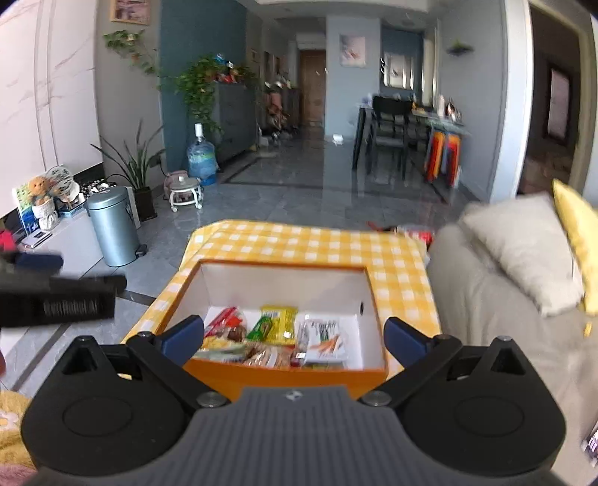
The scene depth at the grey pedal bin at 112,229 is 124.5 centimetres.
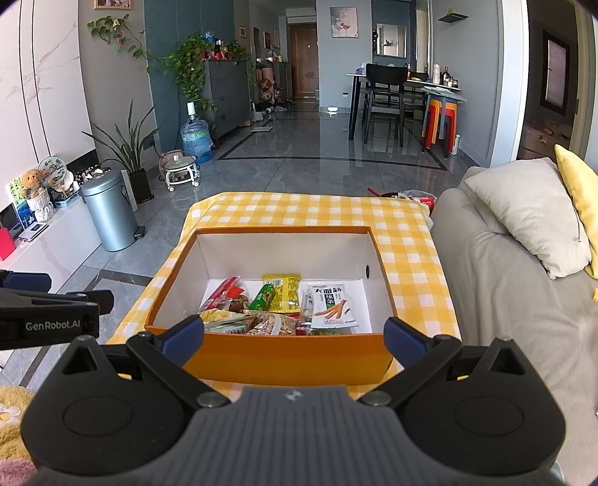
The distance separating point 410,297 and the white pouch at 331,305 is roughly 16.2 centimetres.
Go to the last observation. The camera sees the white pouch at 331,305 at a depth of 40.9 centimetres.
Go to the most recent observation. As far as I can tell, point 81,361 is 6.6 centimetres from the camera.
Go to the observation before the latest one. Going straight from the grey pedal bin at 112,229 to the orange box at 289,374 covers 137.1 centimetres.
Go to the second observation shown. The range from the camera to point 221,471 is 3.5 centimetres.
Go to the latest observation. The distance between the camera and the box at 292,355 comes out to 29.6 centimetres.
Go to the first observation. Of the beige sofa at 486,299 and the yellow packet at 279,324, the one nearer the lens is the yellow packet.
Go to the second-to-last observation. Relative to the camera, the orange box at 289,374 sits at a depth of 29.1 centimetres.
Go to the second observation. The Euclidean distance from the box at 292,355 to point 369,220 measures 46.7 centimetres.
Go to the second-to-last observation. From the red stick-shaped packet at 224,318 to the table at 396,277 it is 39.7 centimetres.
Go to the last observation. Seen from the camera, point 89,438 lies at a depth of 3.4 centimetres.
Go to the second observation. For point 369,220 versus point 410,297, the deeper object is point 369,220.
